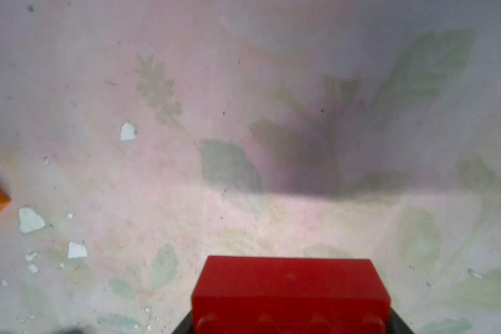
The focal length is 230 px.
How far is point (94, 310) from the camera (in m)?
0.178
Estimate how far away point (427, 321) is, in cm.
16.0
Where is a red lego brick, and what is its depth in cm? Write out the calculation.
Position in the image: (289, 294)
Opposite edges: (192, 315), (389, 315)
Size in the image = 389 - 192 = 197 px
Actual size ≈ 6.0 cm
Distance from the camera = focal length * actual size / size in the image = 230 * 6.0 / 197 = 7.0 cm
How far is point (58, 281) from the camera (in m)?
0.173
